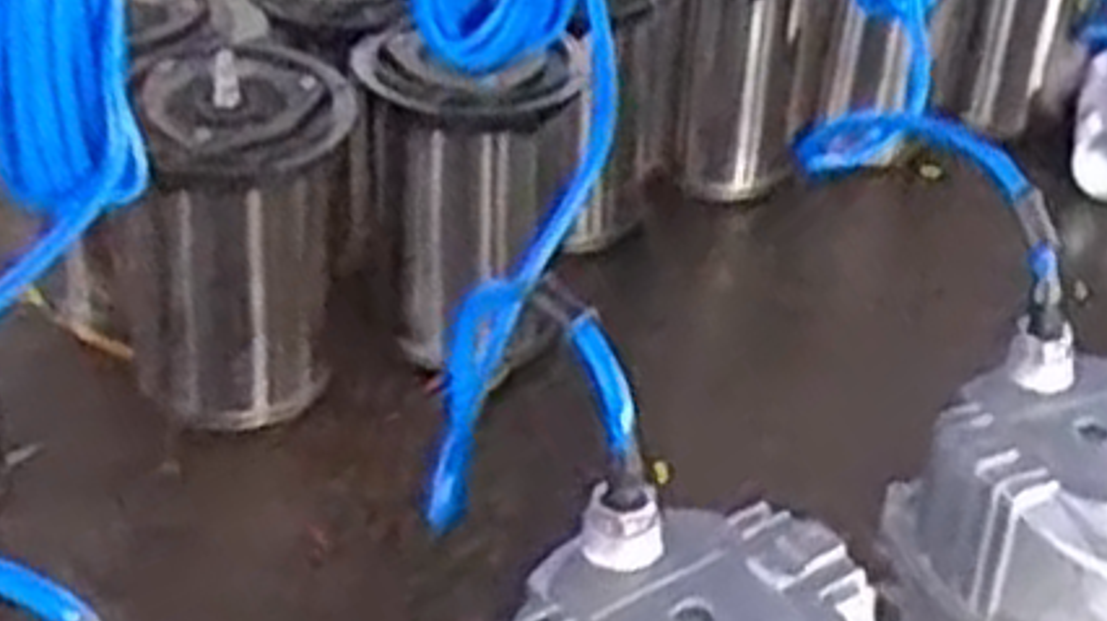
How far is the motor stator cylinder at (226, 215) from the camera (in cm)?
115.8
